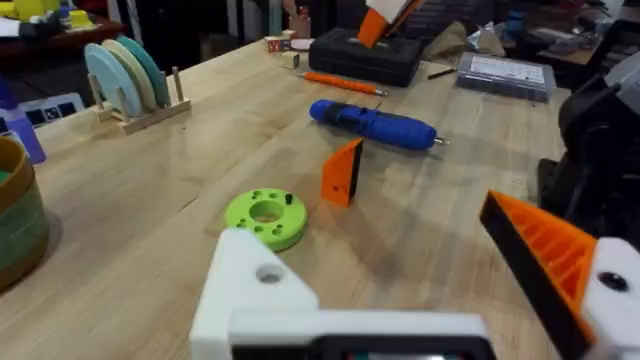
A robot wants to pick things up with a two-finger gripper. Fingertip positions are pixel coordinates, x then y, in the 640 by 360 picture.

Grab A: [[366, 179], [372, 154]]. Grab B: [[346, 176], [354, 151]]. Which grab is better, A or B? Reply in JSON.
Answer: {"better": "B", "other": "slips"}

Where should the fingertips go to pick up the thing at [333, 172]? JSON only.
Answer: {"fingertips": [[326, 151], [368, 168]]}

